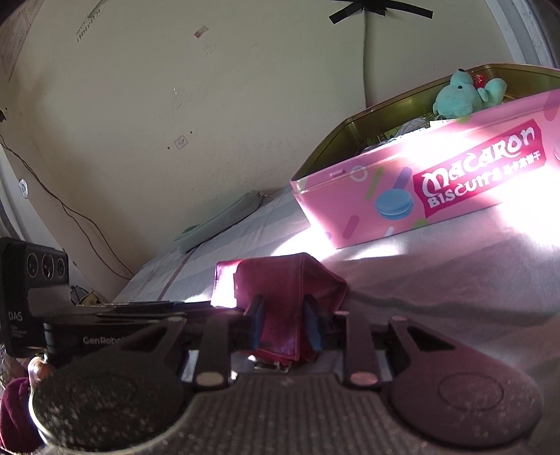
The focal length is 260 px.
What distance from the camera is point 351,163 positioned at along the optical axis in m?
0.175

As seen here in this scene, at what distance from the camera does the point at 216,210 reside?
2.063 feet

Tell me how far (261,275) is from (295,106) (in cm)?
41.5

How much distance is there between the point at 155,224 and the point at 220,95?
0.422 meters

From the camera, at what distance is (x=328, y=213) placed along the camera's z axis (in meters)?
0.208

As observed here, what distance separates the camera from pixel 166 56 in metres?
0.420

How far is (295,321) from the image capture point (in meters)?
0.126

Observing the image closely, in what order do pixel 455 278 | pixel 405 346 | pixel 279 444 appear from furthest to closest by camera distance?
pixel 455 278 → pixel 405 346 → pixel 279 444

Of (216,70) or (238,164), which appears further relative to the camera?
(238,164)

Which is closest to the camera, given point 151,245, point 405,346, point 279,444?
point 279,444

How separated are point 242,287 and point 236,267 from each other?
0.054 feet

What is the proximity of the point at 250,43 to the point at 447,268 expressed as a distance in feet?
1.635

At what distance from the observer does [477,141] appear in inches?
5.01

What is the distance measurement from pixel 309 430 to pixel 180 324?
0.061m

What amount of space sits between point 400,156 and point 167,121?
0.547m

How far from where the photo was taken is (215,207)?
0.624 meters

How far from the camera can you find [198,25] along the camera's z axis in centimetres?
37.3

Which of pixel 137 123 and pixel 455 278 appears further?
pixel 137 123

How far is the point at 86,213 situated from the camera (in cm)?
73.1

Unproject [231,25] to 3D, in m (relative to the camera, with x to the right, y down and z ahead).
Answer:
(-0.108, -0.420, 0.371)

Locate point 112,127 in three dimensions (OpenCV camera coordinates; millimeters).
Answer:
(-466, -306, 536)

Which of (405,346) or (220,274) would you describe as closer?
(405,346)

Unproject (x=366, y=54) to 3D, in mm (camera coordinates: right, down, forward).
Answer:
(144, -338, 367)
